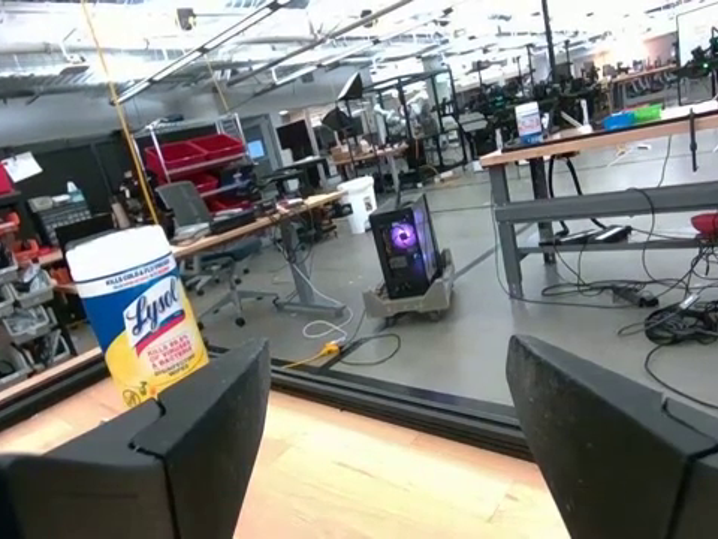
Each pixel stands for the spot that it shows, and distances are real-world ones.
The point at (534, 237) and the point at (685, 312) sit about 2.8ft from each other.
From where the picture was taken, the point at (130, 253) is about 1.7ft away.
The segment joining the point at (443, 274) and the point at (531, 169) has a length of 2.4ft.
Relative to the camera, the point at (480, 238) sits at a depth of 12.6ft.
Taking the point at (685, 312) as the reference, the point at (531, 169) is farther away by 1.2ft.
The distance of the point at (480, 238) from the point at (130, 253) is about 11.6ft.
